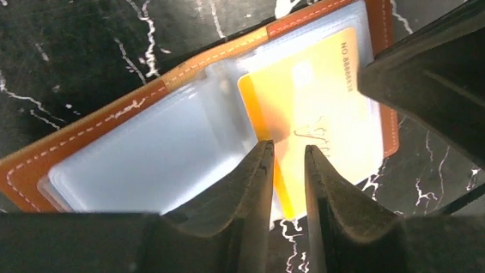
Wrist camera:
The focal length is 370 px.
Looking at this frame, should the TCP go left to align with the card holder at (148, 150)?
Yes
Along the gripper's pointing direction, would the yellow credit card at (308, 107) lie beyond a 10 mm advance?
Yes
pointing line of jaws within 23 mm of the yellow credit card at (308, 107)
Yes
